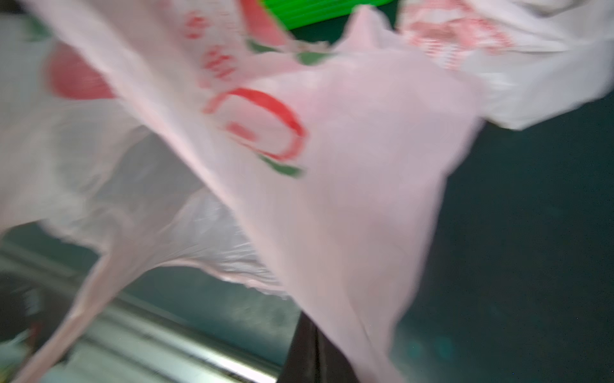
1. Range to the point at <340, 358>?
0.066 m
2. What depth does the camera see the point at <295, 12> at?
0.339 m
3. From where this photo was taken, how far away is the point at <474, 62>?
0.222 m
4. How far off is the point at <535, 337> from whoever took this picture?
0.201 m
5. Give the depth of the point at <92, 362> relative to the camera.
0.287 m
